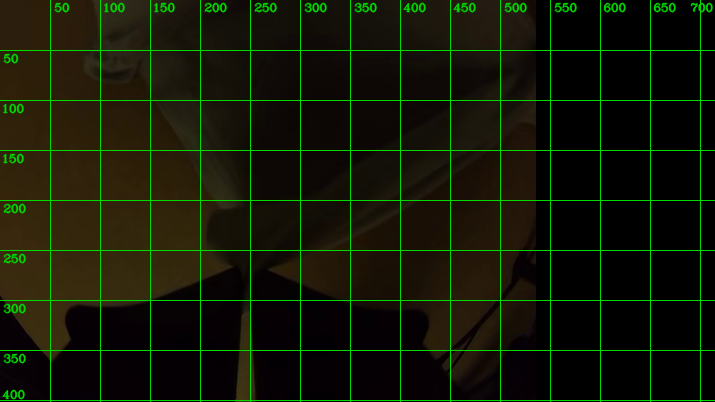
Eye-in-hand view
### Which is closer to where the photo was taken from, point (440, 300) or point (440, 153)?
Point (440, 153)

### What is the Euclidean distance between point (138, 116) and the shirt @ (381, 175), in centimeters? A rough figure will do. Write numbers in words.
Seventeen centimetres

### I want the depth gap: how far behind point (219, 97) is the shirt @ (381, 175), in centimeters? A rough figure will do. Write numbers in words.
Two centimetres

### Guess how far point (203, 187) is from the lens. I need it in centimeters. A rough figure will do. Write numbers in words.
Seventeen centimetres

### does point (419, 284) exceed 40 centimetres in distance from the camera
No

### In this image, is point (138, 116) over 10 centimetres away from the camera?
Yes

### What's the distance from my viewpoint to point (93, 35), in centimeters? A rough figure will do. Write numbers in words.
Thirteen centimetres

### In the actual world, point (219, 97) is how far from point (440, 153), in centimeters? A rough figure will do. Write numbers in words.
Seventeen centimetres

